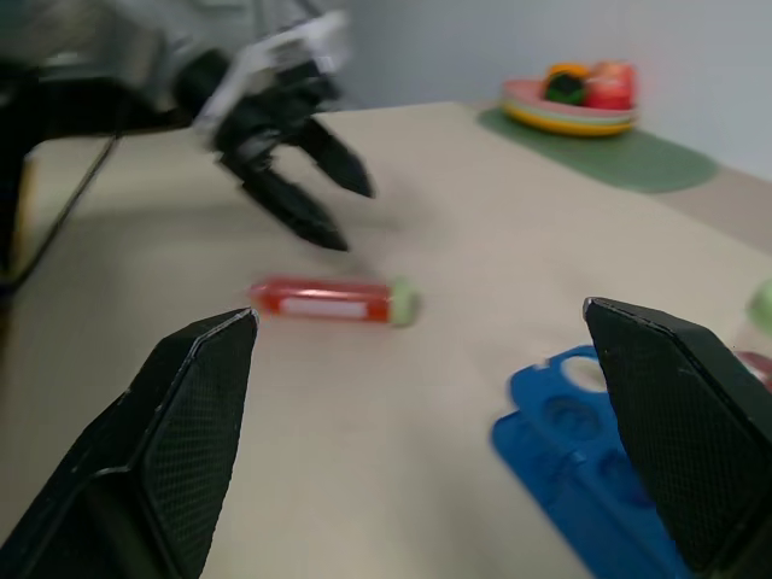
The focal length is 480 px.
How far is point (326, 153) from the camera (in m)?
0.358
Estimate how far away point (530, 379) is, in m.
0.239
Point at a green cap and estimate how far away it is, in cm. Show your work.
Pixel: (403, 310)
Edge pixels: (403, 279), (403, 326)
Size in the image = 326 - 279 = 47 px
Real size: about 3.2 cm
Distance from the camera = focal length * real size / size in the image = 480 * 3.2 / 47 = 32.7 cm
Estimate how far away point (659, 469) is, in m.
0.075
